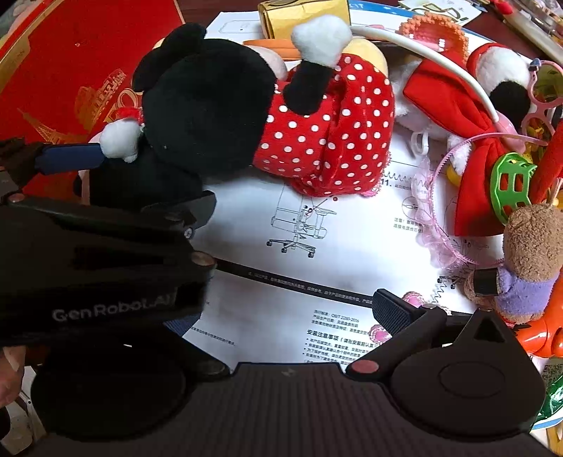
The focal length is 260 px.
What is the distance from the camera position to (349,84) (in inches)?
5.55

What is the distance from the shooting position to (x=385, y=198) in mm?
223

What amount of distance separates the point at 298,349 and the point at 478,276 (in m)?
0.150

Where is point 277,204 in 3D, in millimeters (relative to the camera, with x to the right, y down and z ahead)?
(-11, -22, 235)

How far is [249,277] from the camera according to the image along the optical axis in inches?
8.66

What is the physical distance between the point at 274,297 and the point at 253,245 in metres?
0.049

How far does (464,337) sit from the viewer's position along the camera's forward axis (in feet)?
0.202

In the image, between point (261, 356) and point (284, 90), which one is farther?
point (261, 356)

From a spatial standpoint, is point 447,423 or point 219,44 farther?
point 219,44

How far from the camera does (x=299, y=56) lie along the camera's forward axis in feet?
0.784

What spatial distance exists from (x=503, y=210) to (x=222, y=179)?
0.832ft

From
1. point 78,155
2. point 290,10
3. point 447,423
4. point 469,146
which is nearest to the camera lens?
point 447,423

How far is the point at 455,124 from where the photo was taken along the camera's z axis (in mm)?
166

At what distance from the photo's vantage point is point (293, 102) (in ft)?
0.486

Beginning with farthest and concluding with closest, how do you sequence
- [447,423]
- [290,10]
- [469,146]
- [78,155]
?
[290,10], [469,146], [78,155], [447,423]

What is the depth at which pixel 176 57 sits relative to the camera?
12.7cm

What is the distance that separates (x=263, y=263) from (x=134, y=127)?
15.0 cm

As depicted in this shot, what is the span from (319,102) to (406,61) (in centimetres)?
9.5

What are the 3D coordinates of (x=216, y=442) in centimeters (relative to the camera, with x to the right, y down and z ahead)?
(-1.3, 3.8, 3.4)

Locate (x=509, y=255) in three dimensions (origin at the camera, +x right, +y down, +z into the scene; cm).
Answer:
(14.7, 1.8, 13.0)

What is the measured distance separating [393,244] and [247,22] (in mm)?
414

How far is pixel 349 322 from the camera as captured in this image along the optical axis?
198mm

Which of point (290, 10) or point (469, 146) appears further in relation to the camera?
point (290, 10)
